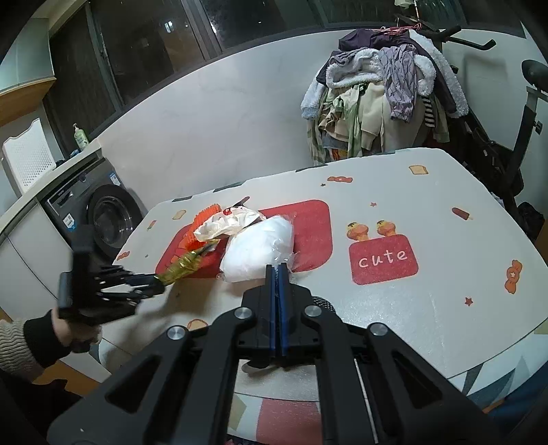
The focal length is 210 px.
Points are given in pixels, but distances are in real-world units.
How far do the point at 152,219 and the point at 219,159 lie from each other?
679 millimetres

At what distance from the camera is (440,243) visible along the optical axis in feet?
0.76

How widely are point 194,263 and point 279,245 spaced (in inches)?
4.97

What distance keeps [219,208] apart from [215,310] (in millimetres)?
245

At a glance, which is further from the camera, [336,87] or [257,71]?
[257,71]

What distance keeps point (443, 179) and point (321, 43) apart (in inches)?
40.86

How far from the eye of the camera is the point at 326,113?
0.86 m

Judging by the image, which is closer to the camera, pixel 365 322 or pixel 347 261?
pixel 365 322

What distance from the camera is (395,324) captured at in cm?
18.3

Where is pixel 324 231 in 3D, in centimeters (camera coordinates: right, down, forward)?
(8.3, 2.1, 34.1)

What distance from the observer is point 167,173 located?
3.943ft

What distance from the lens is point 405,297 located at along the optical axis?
203 millimetres

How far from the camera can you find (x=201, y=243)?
0.37m

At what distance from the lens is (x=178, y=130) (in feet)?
3.50

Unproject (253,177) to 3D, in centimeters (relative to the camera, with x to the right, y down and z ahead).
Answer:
(-12.6, -26.1, 128.5)

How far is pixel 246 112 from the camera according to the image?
1061mm
